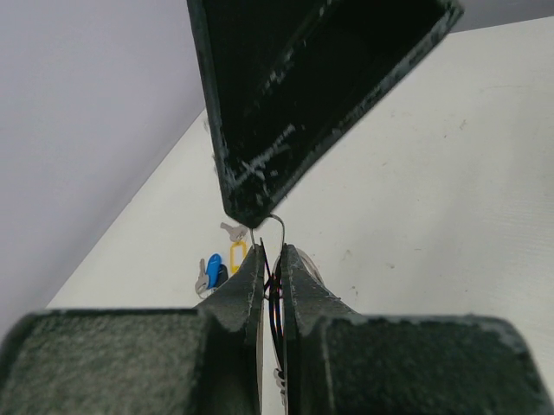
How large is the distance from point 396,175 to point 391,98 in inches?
5.88

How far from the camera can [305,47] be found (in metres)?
0.081

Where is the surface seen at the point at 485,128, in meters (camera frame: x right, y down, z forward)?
(0.233, -0.093, 0.377)

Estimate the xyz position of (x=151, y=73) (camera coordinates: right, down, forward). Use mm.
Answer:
(-251, -276, 673)

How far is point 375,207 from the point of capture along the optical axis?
382 mm

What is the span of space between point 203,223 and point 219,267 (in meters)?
0.097

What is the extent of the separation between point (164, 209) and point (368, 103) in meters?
0.539

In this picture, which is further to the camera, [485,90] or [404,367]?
[485,90]

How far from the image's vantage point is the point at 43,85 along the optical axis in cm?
53.8

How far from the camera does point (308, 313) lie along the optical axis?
3.02 inches

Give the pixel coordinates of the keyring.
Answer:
[277, 221]

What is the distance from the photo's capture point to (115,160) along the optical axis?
645mm

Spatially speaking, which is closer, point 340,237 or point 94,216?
point 340,237

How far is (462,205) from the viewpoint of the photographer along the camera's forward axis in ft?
1.097

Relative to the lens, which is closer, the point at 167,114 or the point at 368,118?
the point at 368,118

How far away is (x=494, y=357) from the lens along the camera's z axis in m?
0.031

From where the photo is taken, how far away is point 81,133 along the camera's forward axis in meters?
0.591

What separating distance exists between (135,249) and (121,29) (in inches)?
15.95
